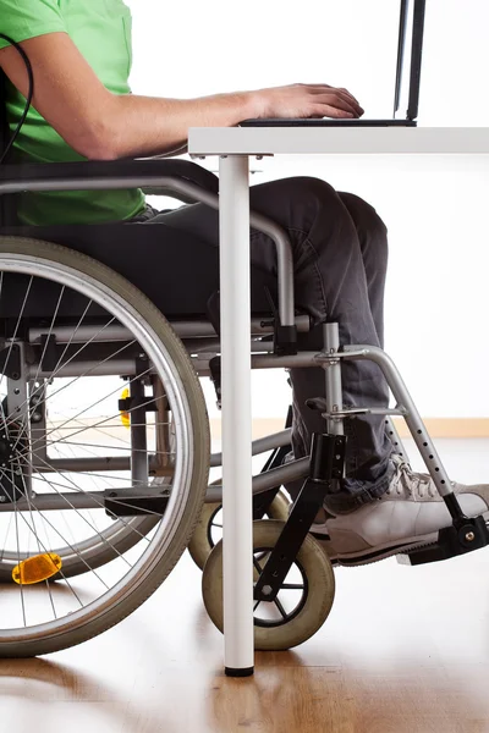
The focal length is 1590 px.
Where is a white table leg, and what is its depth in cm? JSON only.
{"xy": [237, 415], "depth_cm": 217.2}
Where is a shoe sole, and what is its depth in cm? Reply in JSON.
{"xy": [374, 551], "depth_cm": 240.5}
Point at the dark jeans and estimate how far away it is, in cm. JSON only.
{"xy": [319, 291], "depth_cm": 234.5}
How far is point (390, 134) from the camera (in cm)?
209.8
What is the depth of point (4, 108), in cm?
233.8
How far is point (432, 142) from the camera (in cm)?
209.6
